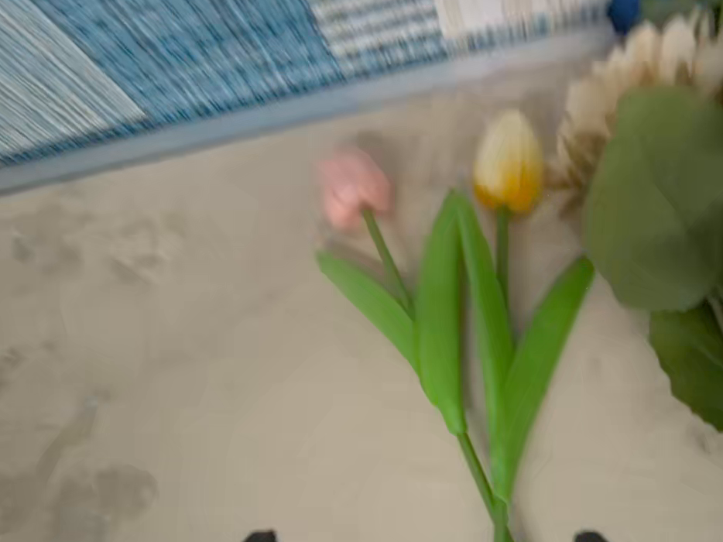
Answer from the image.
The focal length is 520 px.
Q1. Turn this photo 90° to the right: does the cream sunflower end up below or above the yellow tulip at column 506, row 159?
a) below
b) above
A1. a)

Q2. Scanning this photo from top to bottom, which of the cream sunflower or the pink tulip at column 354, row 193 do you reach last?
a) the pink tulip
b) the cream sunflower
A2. a)

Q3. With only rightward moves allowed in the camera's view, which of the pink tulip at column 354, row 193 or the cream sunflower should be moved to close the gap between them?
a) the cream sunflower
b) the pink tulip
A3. b)

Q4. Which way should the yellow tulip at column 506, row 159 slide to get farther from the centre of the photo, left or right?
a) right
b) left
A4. a)

